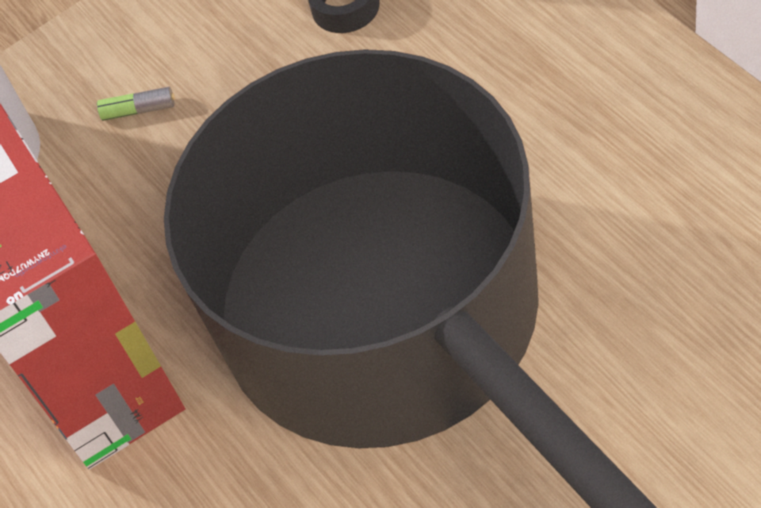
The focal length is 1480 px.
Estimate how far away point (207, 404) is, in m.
0.874
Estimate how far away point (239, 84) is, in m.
1.006
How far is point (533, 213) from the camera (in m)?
0.912
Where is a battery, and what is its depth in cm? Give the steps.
Pixel: (135, 103)
Endpoints: (97, 111), (174, 96)
Size in pixels = √((174 − 97)² + (111 − 96)²) = 78 px
Real size ≈ 5.3 cm
Distance from the camera = focal length × real size ÷ size in pixels = 1480 × 5.3 ÷ 78 = 100.6 cm
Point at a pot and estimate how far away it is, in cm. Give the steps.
Pixel: (371, 254)
Endpoints: (232, 374), (536, 262)
Size in pixels = √((536 − 232)² + (374 − 262)²) = 324 px
Real size ≈ 18.0 cm
Distance from the camera = focal length × real size ÷ size in pixels = 1480 × 18.0 ÷ 324 = 82.2 cm
